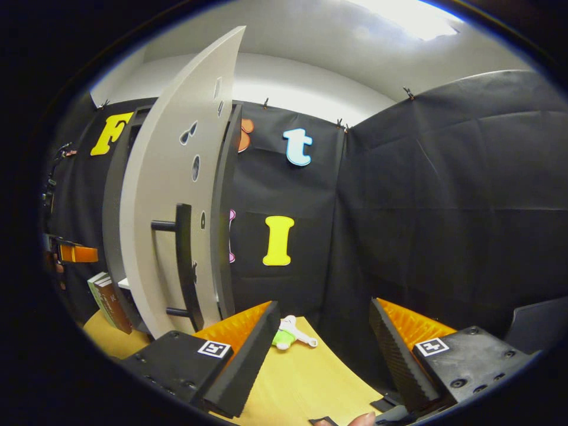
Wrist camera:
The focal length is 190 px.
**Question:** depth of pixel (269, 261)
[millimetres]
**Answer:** around 1003mm

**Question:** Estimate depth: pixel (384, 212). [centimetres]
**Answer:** around 78.8cm

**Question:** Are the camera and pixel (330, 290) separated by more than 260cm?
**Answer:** no

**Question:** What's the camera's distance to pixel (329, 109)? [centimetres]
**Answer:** around 122.6cm

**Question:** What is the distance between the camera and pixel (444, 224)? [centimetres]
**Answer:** around 48.3cm

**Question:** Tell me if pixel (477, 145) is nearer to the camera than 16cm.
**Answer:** no

